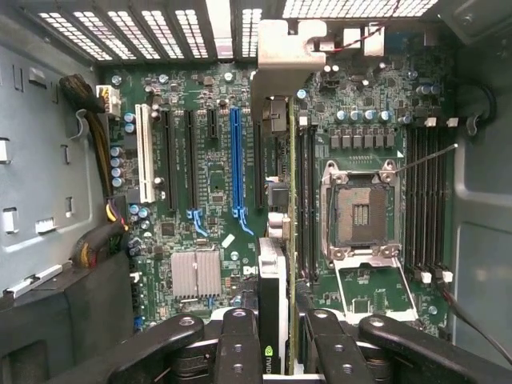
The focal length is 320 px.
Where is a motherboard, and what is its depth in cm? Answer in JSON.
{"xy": [203, 179], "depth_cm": 29.3}
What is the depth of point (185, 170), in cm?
29.2
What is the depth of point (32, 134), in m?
0.194
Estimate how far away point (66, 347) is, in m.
0.181
